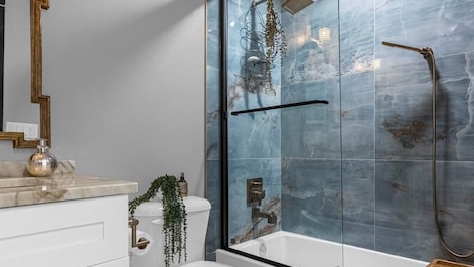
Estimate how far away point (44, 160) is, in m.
1.21
